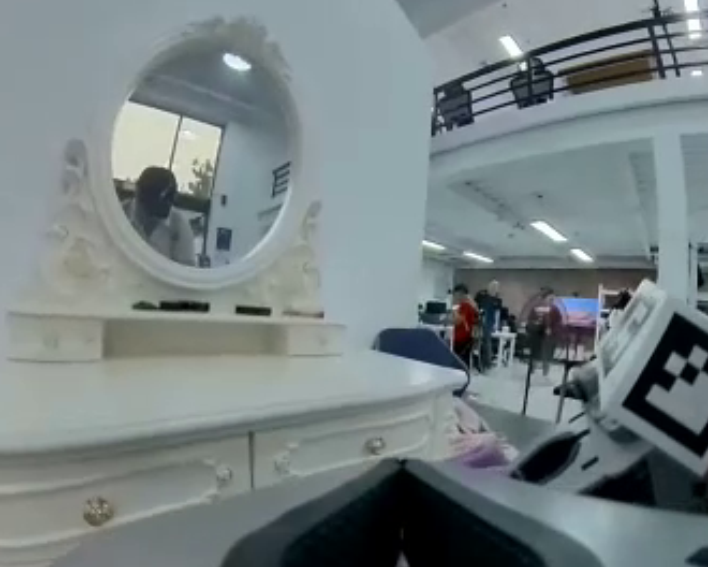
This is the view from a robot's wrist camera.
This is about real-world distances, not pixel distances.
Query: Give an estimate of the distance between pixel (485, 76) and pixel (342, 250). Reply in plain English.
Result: The estimated distance from pixel (342, 250) to pixel (485, 76) is 367.7 cm.
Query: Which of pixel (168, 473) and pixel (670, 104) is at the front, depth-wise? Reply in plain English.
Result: Between pixel (168, 473) and pixel (670, 104), the one that comes first in depth is pixel (168, 473).
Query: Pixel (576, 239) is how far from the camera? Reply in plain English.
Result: Looking through the camera, pixel (576, 239) is about 464.8 cm away.
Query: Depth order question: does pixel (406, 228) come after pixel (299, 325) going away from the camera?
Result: Yep
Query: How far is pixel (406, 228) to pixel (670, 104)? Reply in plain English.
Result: Taking depth into account, pixel (406, 228) and pixel (670, 104) are 249.8 cm apart.
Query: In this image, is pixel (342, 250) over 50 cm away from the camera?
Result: Yep
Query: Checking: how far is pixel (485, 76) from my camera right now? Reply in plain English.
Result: From the viewpoint of this photo, pixel (485, 76) is 330.3 cm away.
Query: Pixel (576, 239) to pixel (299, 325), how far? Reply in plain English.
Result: Straight-line distance, pixel (576, 239) to pixel (299, 325): 551.2 cm.
